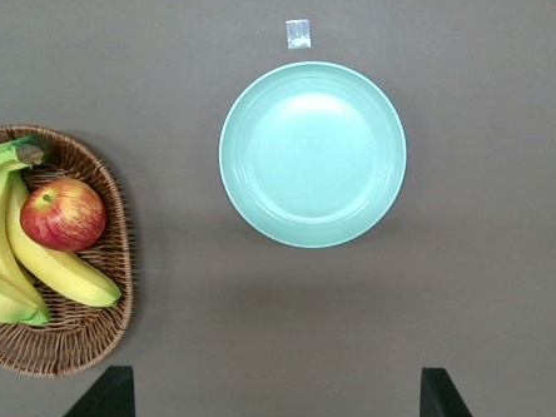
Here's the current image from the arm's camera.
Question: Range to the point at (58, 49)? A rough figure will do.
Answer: 21 in

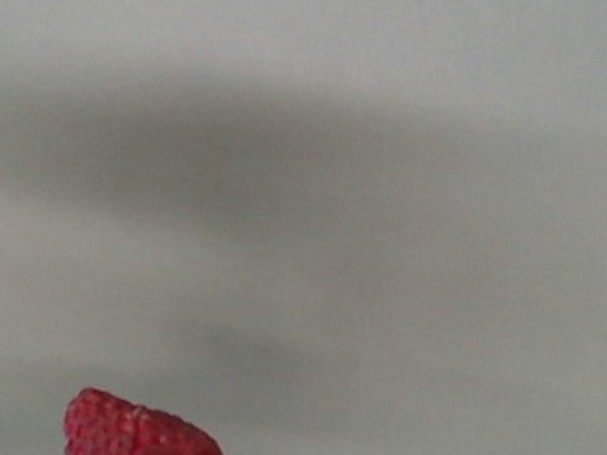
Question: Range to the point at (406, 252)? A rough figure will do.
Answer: 9 in

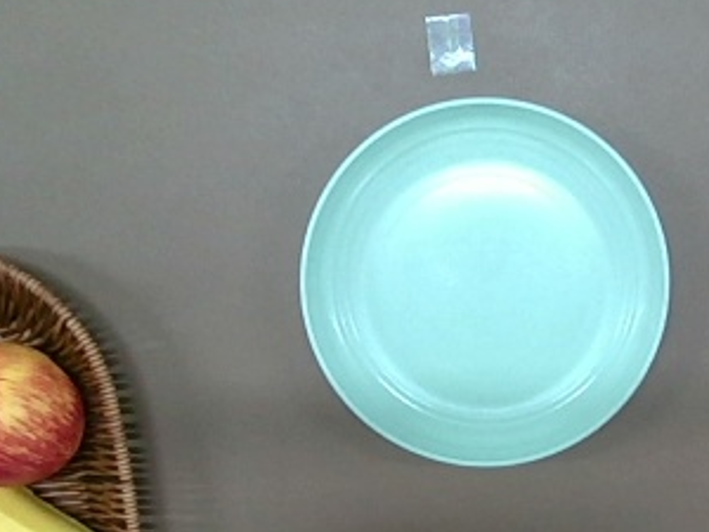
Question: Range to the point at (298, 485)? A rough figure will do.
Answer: 21 in

